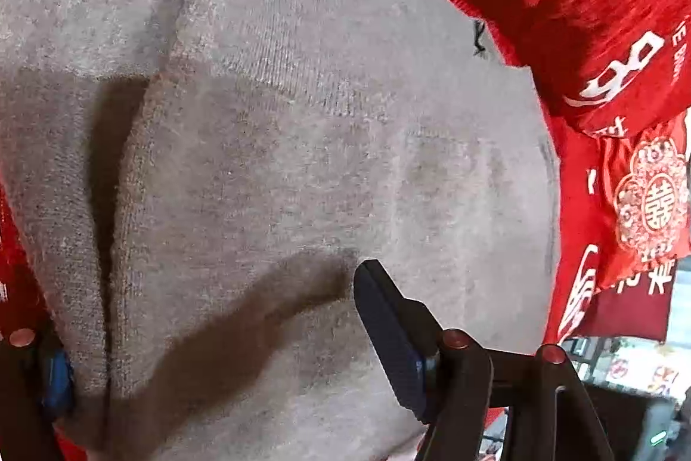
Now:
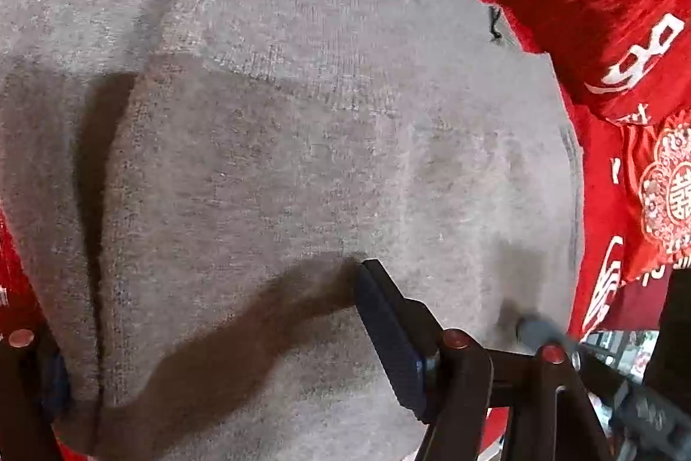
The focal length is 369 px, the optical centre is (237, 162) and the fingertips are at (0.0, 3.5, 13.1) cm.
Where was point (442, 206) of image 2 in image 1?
[429, 209]
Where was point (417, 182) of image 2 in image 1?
[405, 186]
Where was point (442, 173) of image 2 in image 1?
[429, 178]
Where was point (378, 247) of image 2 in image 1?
[372, 246]
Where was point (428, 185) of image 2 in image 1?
[417, 188]
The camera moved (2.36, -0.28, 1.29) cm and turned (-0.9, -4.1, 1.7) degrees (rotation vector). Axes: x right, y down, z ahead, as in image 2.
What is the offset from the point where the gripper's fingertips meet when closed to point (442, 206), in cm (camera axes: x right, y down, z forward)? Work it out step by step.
In image 1: (429, 209)
Lens distortion: too large to triangulate
Estimated depth ≈ 14.2 cm
Right of the camera ≈ 8.9 cm
Down from the camera ≈ 1.9 cm
Offset = (right, down, depth) − fingertips = (8.9, 1.9, 14.2) − (0.0, 3.5, 13.1) = (8.9, -1.6, 1.1) cm
If I closed now, would that point be between the fingertips? no
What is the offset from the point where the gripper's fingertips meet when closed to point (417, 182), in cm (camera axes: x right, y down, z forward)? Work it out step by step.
In image 1: (405, 186)
Lens distortion: too large to triangulate
Estimated depth ≈ 14.0 cm
Right of the camera ≈ 7.5 cm
Down from the camera ≈ 0.8 cm
Offset = (right, down, depth) − fingertips = (7.5, 0.8, 14.0) − (0.0, 3.5, 13.1) = (7.5, -2.7, 0.9) cm
If I closed now, would that point be between the fingertips? no
